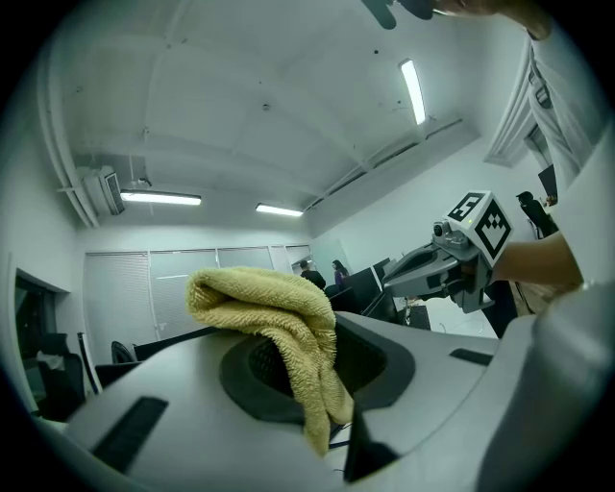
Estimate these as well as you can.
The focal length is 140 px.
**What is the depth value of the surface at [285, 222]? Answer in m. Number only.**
4.14

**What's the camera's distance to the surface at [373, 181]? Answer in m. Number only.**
3.44

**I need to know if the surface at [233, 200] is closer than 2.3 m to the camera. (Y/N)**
N

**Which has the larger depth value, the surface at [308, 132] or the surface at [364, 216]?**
surface at [364, 216]

